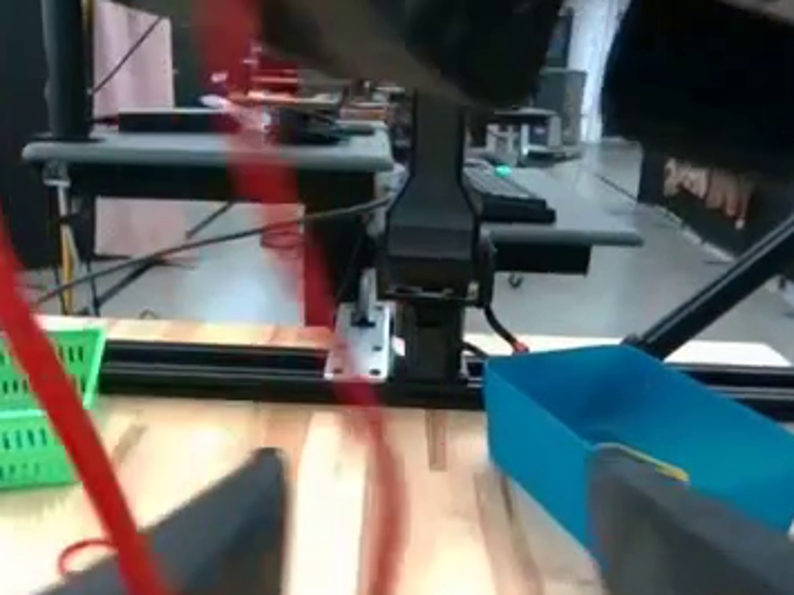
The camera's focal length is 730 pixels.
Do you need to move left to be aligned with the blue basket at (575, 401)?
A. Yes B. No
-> B. No
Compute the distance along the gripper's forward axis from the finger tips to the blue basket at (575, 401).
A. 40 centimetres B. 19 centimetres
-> A. 40 centimetres
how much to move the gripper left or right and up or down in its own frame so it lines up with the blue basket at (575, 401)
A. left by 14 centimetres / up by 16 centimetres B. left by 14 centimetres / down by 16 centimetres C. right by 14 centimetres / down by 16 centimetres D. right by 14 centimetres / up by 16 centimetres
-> C. right by 14 centimetres / down by 16 centimetres
